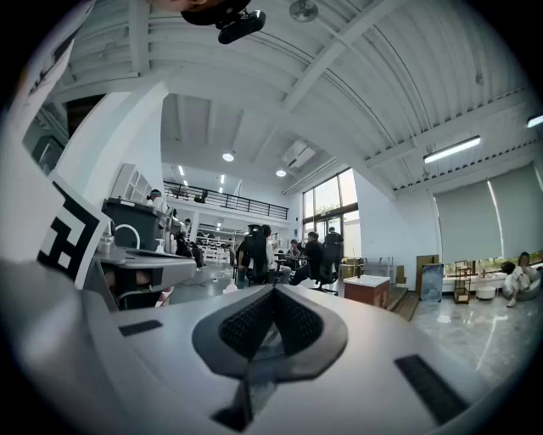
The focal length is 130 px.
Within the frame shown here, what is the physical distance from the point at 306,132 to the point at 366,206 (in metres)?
3.50

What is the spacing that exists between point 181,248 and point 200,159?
4.83m

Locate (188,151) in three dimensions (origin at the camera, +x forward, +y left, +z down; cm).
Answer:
(555.1, 445.4, -366.9)

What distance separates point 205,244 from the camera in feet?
19.66

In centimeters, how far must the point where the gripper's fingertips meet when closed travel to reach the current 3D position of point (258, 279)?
187.3

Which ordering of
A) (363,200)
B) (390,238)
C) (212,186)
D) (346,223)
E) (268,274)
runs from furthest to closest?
1. (212,186)
2. (346,223)
3. (363,200)
4. (390,238)
5. (268,274)

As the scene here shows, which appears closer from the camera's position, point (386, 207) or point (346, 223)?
point (386, 207)

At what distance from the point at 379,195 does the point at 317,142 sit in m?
3.20

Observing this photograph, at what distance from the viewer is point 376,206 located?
3.40 m

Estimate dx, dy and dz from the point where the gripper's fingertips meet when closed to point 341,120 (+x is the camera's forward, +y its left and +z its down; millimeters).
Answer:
(1311, -961, -1484)

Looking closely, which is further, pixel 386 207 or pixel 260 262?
pixel 386 207

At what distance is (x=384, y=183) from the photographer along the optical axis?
2.45m

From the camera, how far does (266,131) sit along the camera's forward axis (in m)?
4.97

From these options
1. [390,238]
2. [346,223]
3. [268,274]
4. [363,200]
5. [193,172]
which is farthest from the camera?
[193,172]

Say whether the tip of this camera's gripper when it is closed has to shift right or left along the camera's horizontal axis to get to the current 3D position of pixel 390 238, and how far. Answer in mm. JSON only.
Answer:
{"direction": "right", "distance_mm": 3315}

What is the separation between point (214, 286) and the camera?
2.18 m

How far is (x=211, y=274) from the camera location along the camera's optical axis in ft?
10.09

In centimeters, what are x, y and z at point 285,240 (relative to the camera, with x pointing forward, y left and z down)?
(740.3, -67.9, 106.8)

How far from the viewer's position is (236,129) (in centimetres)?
503.1

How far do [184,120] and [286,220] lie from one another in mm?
7354

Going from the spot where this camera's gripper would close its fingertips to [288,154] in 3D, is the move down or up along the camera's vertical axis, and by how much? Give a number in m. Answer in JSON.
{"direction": "up", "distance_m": 3.122}

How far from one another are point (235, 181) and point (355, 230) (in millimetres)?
6702

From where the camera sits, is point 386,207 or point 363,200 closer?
point 386,207

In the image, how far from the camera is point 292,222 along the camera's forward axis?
7240 mm

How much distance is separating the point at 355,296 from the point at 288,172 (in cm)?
653.8

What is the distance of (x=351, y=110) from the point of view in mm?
1241

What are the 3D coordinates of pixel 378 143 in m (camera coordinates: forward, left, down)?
(1.618, -1.775, -1.328)
